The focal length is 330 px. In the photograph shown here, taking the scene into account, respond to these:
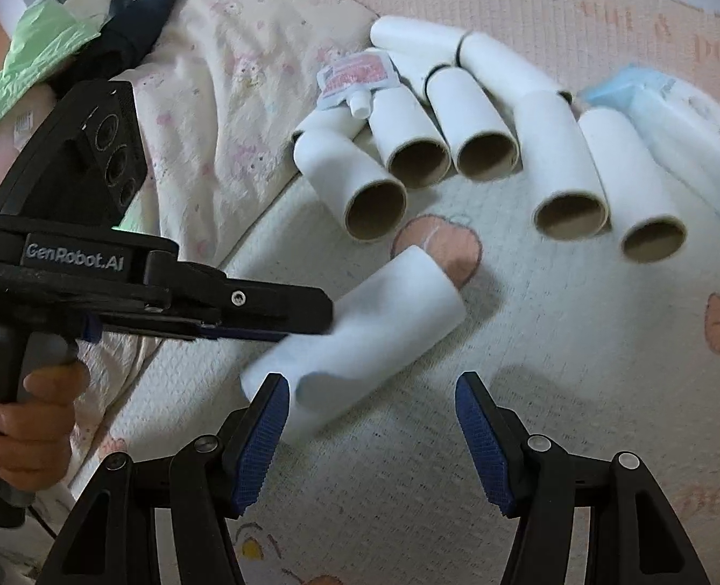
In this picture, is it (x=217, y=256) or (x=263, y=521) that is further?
(x=217, y=256)

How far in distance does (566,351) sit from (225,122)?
0.289m

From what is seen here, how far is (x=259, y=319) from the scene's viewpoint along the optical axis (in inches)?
4.75

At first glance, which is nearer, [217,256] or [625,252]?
[625,252]

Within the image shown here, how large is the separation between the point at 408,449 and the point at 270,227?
0.175m

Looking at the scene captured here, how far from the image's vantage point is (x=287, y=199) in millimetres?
242

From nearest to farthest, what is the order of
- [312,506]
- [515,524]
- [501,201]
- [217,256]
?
[515,524] → [312,506] → [501,201] → [217,256]

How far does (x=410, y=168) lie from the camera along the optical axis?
21.5 centimetres

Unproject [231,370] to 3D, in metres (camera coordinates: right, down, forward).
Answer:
(-0.075, 0.045, 0.180)

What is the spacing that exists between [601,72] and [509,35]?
0.306 ft

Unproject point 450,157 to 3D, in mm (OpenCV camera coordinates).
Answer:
(60, -90, 202)

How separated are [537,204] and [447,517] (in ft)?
0.521

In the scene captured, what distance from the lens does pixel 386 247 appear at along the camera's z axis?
0.188m

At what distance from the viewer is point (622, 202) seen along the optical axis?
0.415 feet

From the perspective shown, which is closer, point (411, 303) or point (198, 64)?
point (411, 303)

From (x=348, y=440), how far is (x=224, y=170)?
213 mm

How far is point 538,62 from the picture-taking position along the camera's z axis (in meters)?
0.215

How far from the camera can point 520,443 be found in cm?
7.3

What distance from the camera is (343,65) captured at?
0.808 ft

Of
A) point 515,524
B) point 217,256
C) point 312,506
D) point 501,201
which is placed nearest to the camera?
point 515,524

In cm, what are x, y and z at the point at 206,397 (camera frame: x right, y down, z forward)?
(-9.1, 6.2, 17.5)

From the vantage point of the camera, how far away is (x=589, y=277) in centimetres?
14.0

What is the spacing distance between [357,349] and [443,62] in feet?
0.815
